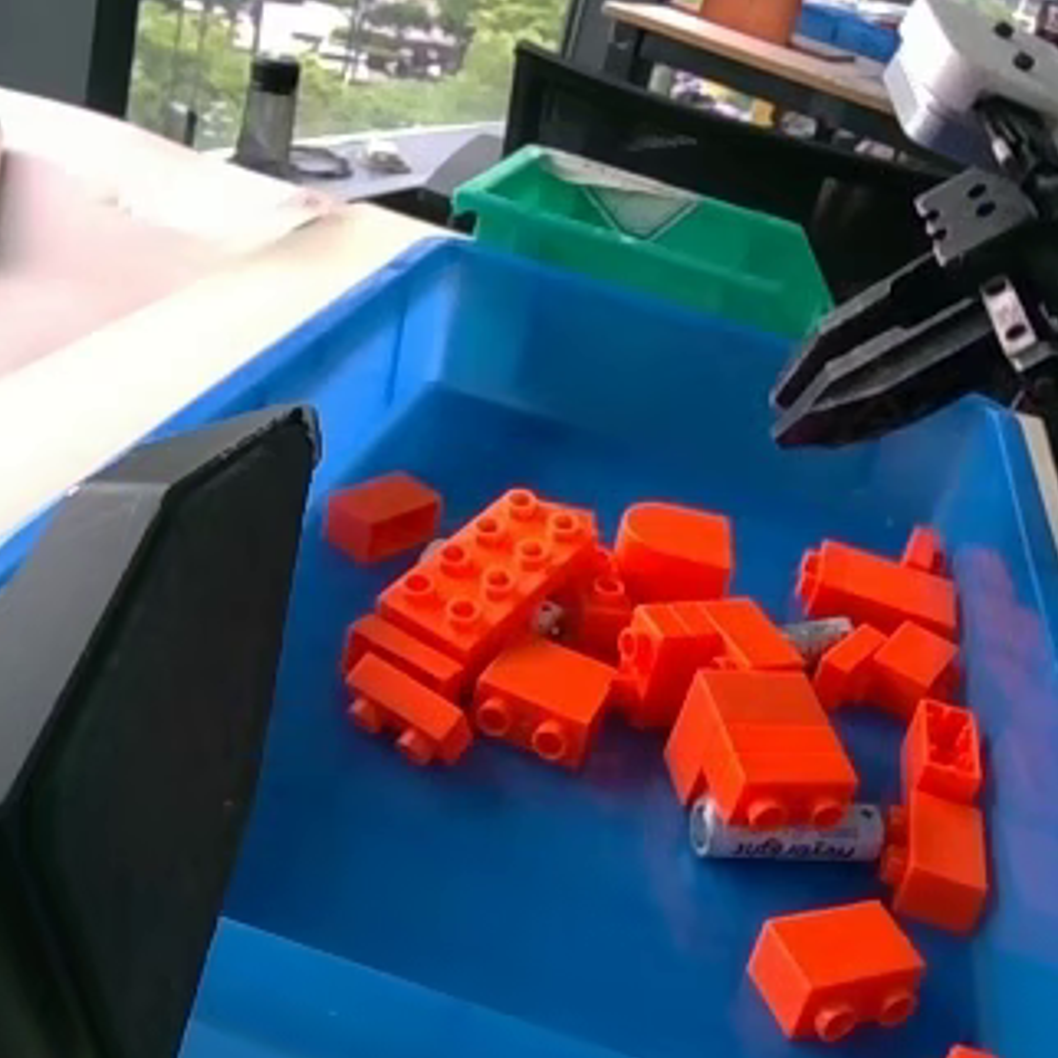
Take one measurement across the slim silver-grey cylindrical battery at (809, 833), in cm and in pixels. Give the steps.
True size ≈ 4.2 cm
Edge pixels: (690, 828), (881, 836)
Size in the image = √((881 − 690)² + (836 − 828)²) = 191 px
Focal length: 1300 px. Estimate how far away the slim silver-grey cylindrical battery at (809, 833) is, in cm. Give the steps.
Depth = focal length × true size ÷ size in the image = 1300 × 4.2 ÷ 191 = 28.6 cm
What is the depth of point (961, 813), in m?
0.29
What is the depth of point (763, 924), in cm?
27.0
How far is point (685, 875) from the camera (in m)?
0.28
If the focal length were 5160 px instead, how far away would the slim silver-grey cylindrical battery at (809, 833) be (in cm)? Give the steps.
Depth = focal length × true size ÷ size in the image = 5160 × 4.2 ÷ 191 = 113.5 cm
